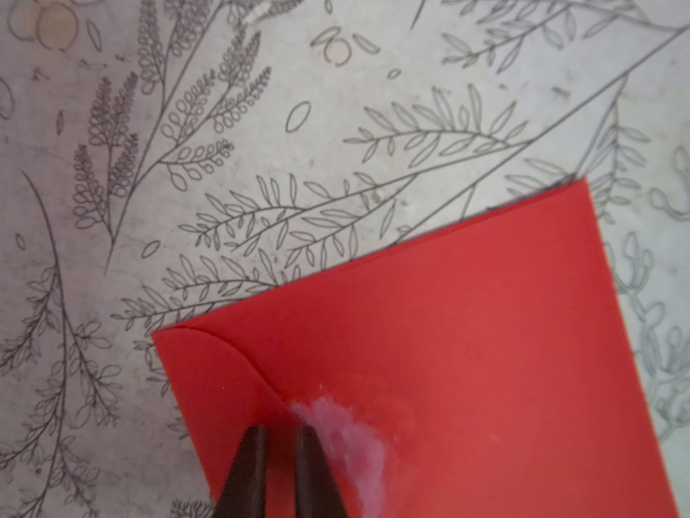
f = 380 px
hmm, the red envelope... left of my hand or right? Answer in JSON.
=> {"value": "right"}
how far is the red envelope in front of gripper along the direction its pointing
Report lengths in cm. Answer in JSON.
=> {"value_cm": 0.5}
